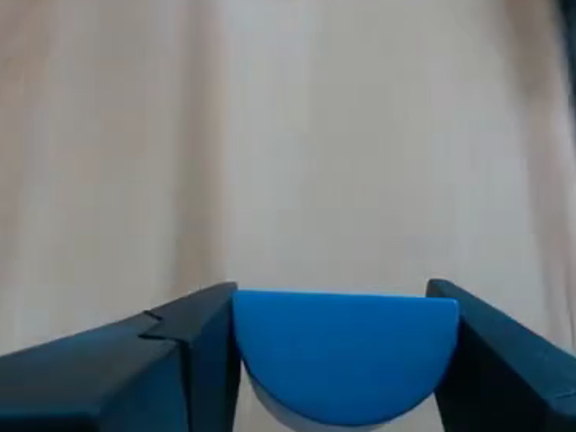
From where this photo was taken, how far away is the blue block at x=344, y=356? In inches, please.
Roughly 3.6 in.

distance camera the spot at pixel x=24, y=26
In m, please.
Roughly 0.170 m from the viewpoint.

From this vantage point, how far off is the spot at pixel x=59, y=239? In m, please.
It's about 0.148 m away.

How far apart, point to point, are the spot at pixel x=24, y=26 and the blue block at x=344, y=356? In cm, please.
They're about 15.5 cm apart.

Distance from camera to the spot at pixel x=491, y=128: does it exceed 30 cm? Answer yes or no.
no

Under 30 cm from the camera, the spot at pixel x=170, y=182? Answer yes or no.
yes

